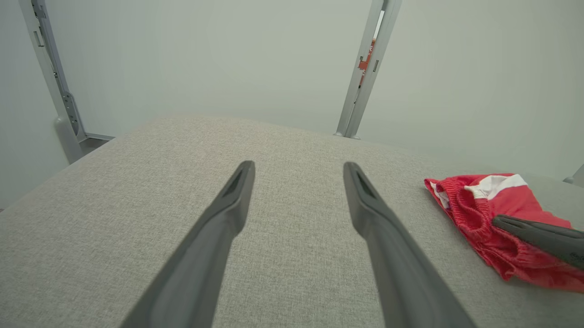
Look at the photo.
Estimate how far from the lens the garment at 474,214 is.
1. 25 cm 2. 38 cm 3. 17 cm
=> 1
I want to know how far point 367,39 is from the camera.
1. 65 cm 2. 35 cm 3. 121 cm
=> 1
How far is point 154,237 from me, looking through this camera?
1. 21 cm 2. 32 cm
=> 1
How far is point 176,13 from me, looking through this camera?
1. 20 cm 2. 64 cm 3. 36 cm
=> 2
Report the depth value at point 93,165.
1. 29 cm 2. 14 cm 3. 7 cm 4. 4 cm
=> 1
